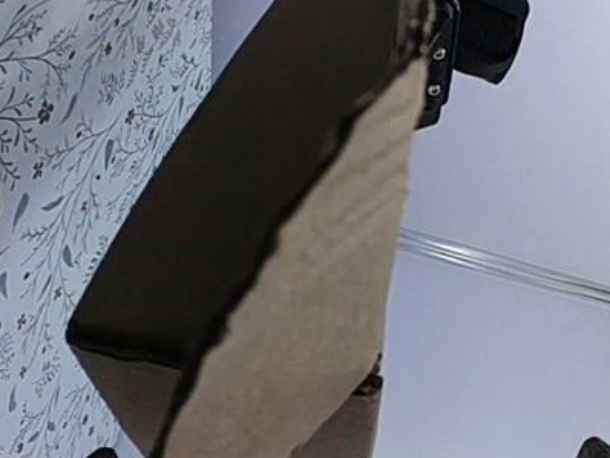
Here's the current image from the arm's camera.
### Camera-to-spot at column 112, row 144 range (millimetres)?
~499 mm

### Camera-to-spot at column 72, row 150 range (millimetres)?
~425 mm

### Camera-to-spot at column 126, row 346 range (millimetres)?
~75 mm

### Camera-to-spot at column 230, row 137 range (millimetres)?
~113 mm

